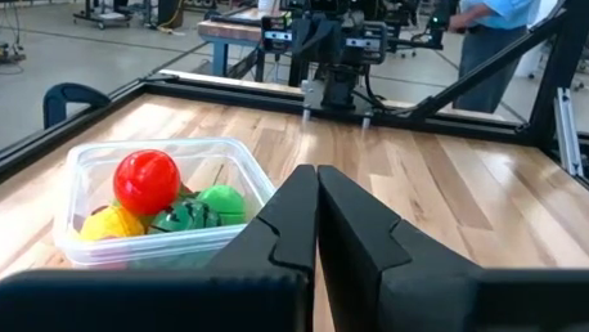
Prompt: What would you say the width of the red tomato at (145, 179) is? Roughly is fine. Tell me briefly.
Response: Maybe 52 millimeters.

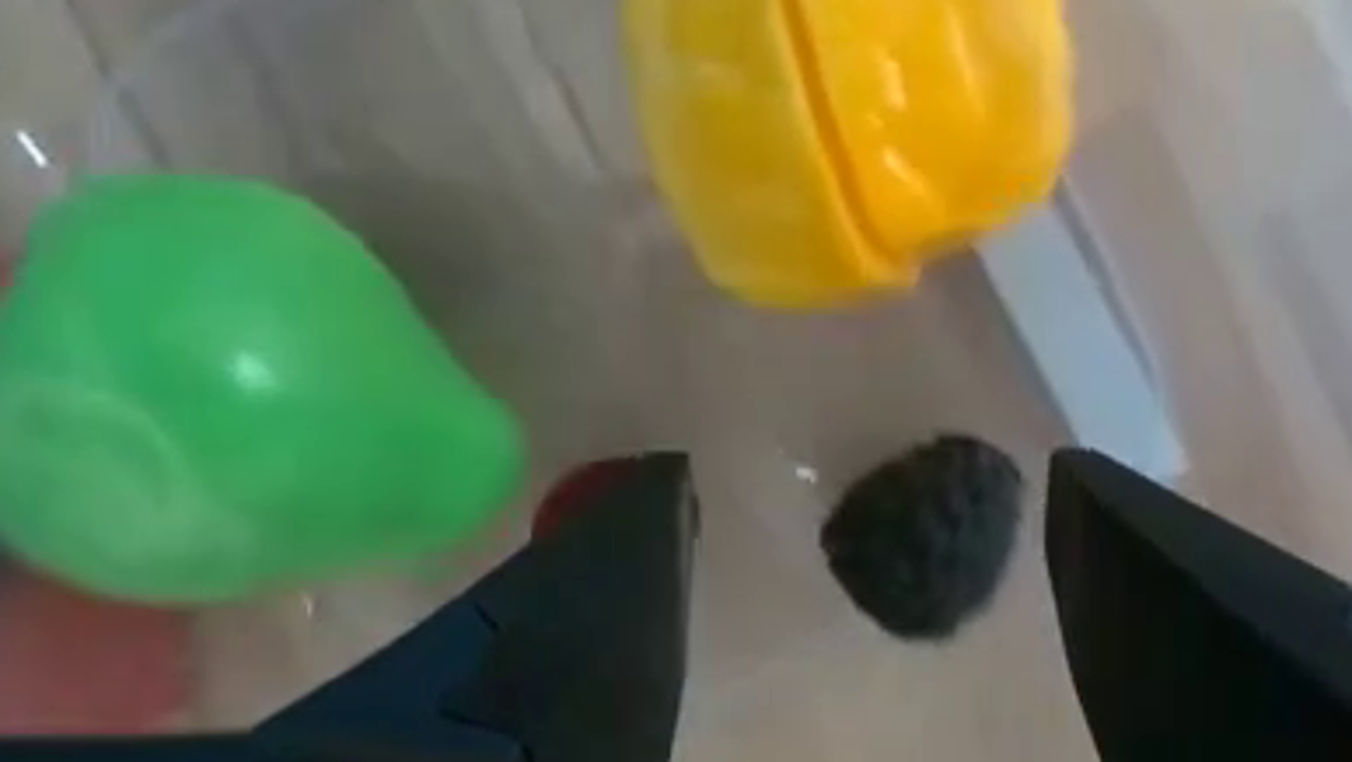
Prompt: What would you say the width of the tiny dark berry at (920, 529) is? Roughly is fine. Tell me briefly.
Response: Maybe 29 millimeters.

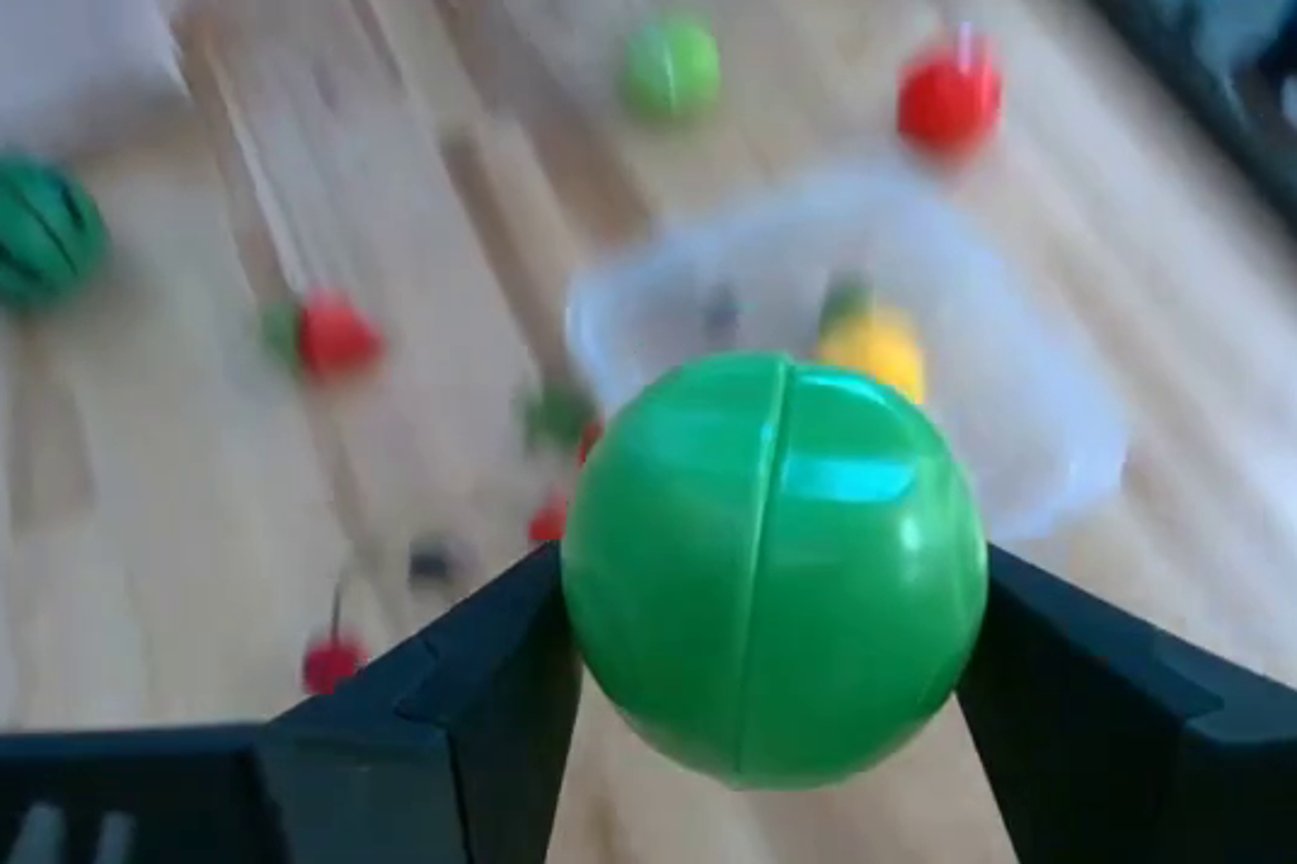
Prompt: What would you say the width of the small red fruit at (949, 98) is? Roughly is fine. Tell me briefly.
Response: Maybe 58 millimeters.

